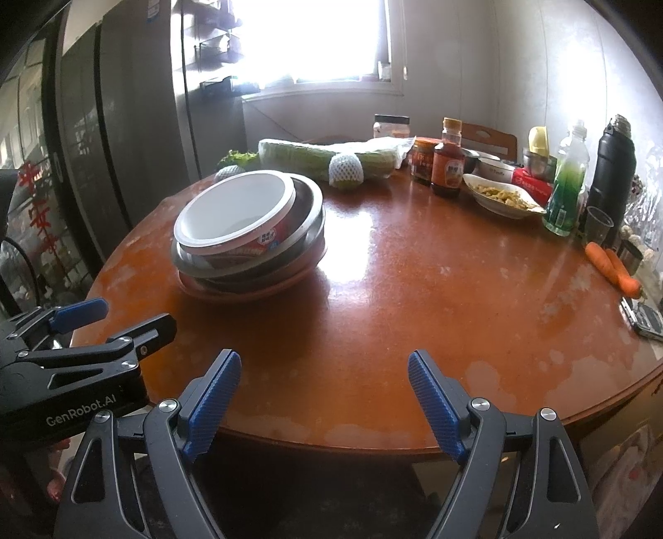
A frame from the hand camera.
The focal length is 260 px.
Prompt: is the camera less than 18 in away from pixel (183,87)
(yes/no)
Response: no

Prompt: What is the distance between the camera and pixel (292,216)? Give it in inches.
Response: Pixel (292,216) is at a depth of 7.5 in.

Prompt: i need the depth for pixel (407,432)
Give it in inches.
Response: Seen from the camera, pixel (407,432) lies at a depth of 5.3 in.

